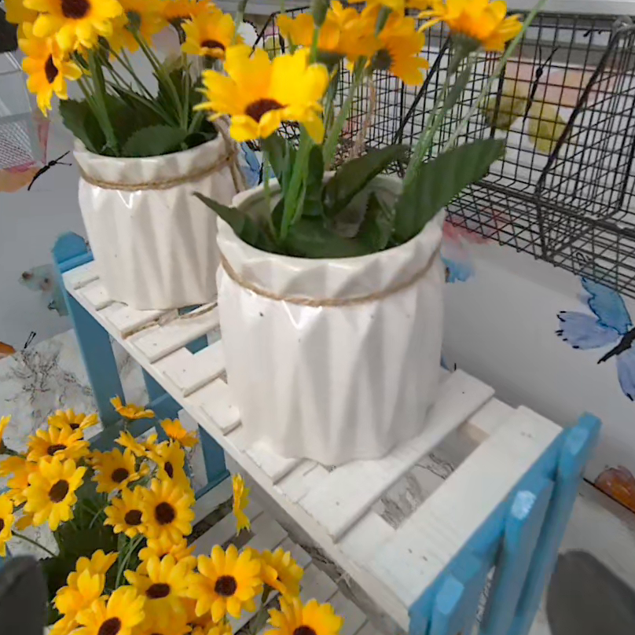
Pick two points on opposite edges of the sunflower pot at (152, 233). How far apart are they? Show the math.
Real size ~ 7.8 cm
Opposite edges: (155, 156), (162, 309)
Apparent size = sqrt((162 - 155)**2 + (309 - 156)**2) = 153 px
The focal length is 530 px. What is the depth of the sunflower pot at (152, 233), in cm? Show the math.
Depth = focal length * real size / apparent size = 530 * 7.8 / 153 = 27.0 cm
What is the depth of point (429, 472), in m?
0.199
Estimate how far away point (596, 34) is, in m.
0.397
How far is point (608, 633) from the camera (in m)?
0.081
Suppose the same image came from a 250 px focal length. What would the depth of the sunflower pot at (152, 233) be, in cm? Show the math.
Depth = focal length * real size / apparent size = 250 * 7.8 / 153 = 12.7 cm
